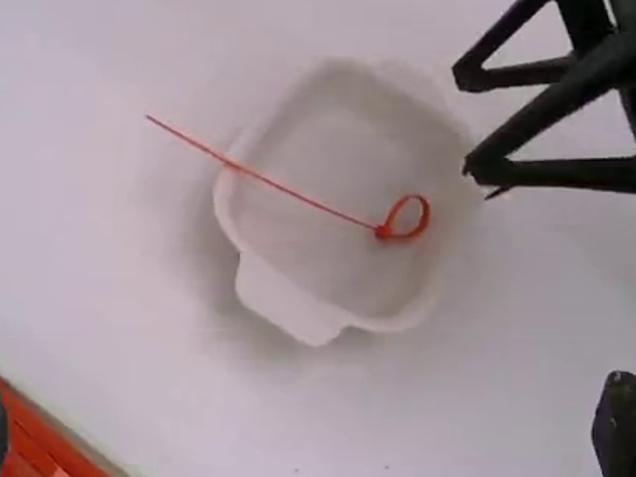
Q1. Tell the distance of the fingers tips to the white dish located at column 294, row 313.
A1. Approximately 20.6 cm.

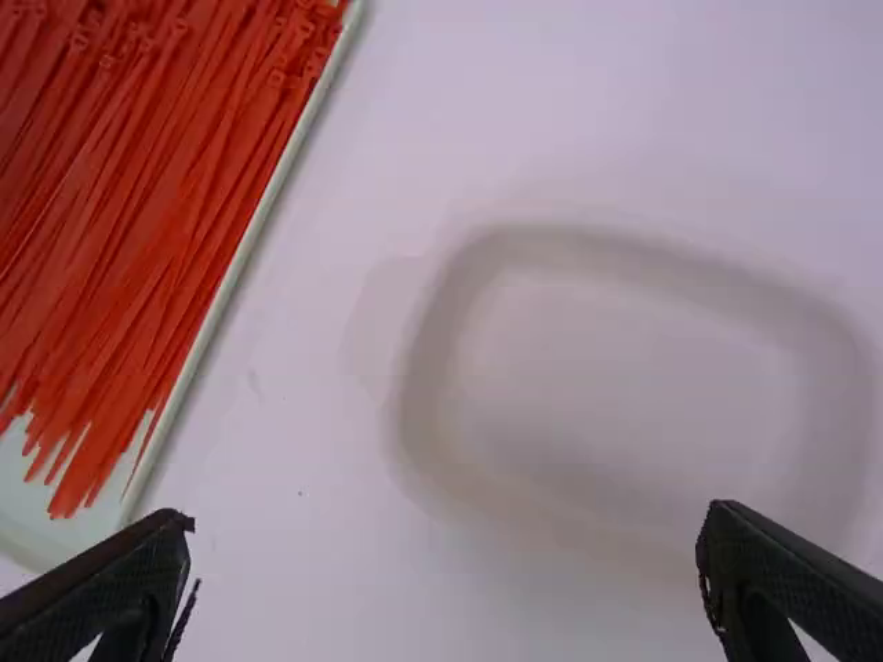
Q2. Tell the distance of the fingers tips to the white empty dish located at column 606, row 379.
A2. Approximately 17.7 cm.

